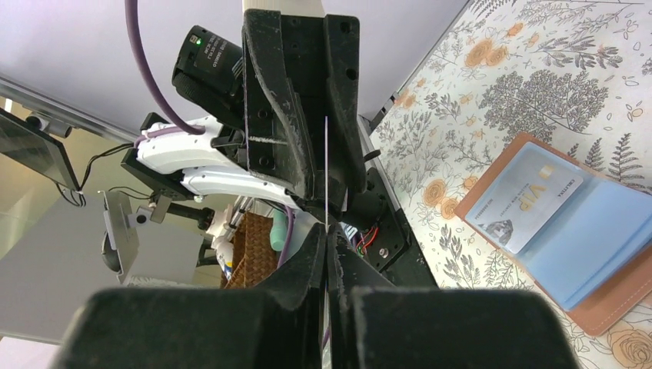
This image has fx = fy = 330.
<question>The spot at <454, 86> or the spot at <53, 43>, which one's closer?</question>
<answer>spot at <454, 86></answer>
<question>Along the optical axis, what's the offset from the spot at <553, 45> to the spot at <156, 281>? Use centimetres. No need to be exact. Digits only.</question>
<answer>178</answer>
<question>Tell me the distance between the spot at <174, 206> and the spot at <112, 94>. Use centimetres. No need to be exact. Digits only.</question>
<answer>72</answer>
<question>What's the spatial distance between the spot at <553, 45> and the spot at <104, 91>? Use centimetres. No need to be exact. Digits only.</question>
<answer>77</answer>
<question>How far is the spot at <104, 91> from where the picture was taken? Use centimetres. No need to be exact. Digits only.</question>
<answer>66</answer>
<question>I need to know which of the spot at <174, 206> and the spot at <112, 94> is farther from the camera.</question>
<answer>spot at <174, 206></answer>
